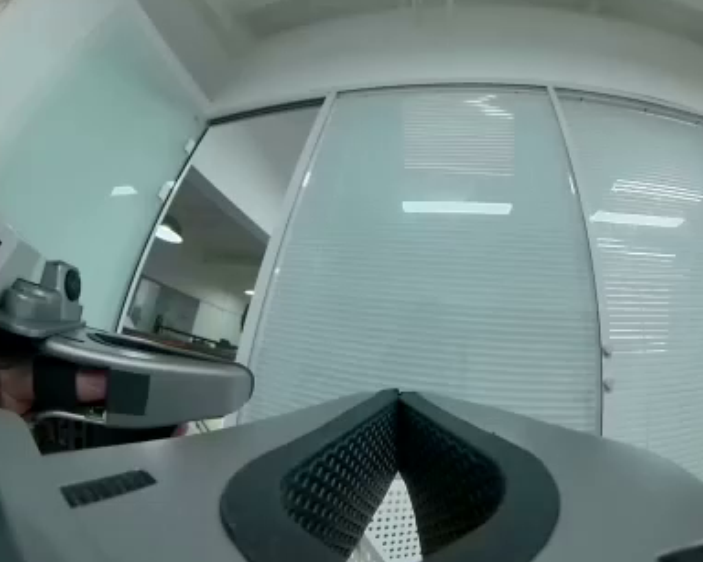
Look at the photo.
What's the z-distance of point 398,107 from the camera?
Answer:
1.076 meters
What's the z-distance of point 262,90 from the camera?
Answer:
1.413 meters
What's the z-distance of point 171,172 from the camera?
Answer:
1.387 meters
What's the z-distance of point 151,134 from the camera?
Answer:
1.217 meters
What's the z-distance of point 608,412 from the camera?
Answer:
0.509 meters
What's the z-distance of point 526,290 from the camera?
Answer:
0.695 meters
